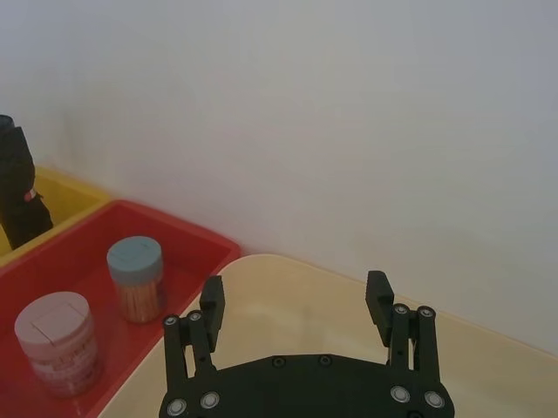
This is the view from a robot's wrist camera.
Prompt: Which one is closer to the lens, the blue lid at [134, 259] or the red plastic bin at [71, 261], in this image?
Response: I'd say the blue lid.

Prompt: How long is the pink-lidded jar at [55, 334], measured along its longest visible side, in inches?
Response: I'd guess 3.5 inches.

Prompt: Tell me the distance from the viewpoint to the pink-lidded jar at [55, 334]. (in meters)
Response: Roughly 0.252 meters.

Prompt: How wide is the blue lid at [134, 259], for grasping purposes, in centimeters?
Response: It's about 4.9 centimeters across.

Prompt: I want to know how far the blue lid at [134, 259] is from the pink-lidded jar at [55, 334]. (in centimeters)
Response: Roughly 9.0 centimeters.

